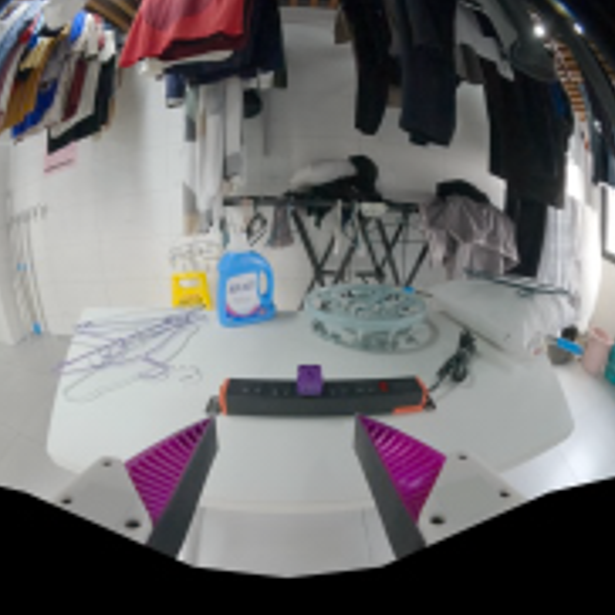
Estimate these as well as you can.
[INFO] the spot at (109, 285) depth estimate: 6.0 ft
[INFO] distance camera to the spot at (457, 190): 4.5 ft
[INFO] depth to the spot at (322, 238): 6.0 ft
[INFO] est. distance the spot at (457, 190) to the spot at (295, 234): 3.4 ft
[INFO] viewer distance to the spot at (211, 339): 2.2 ft
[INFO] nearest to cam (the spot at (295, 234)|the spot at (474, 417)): the spot at (474, 417)
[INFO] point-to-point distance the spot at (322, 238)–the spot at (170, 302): 3.7 ft
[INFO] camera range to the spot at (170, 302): 6.2 ft
